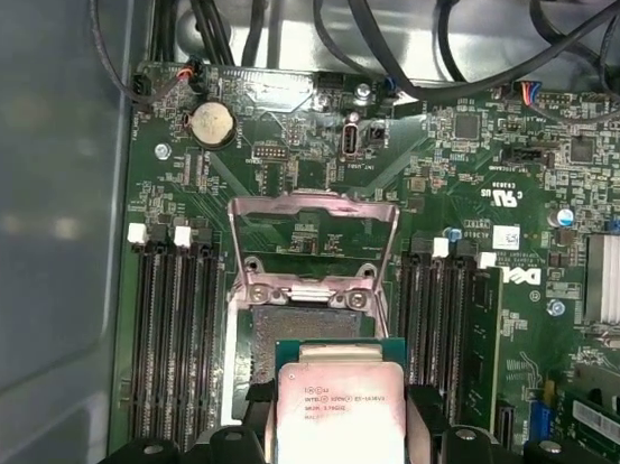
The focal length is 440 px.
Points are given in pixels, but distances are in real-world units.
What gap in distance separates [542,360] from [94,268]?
0.21m

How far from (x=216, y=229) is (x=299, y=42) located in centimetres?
10.7

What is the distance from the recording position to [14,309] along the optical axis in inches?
5.57

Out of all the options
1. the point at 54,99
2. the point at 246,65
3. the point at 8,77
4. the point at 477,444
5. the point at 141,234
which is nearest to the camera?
the point at 477,444

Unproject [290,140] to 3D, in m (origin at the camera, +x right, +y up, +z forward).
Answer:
(-0.009, 0.044, 0.216)

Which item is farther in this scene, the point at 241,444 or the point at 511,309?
the point at 511,309

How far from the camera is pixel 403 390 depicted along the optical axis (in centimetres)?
14.6

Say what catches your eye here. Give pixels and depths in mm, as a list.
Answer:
- cpu [338, 423]: 145 mm

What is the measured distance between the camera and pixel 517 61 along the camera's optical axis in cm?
23.0

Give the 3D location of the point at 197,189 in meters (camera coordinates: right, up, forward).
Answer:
(-0.054, 0.020, 0.215)

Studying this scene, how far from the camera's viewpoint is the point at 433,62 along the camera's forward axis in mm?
229

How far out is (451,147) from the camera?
0.708 feet

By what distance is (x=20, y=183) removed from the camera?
0.460 ft

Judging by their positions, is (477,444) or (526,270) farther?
(526,270)

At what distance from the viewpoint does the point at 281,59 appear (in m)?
0.23

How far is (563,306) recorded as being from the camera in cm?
21.2

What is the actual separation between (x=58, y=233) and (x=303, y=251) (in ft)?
0.34

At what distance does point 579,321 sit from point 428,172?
10.4cm
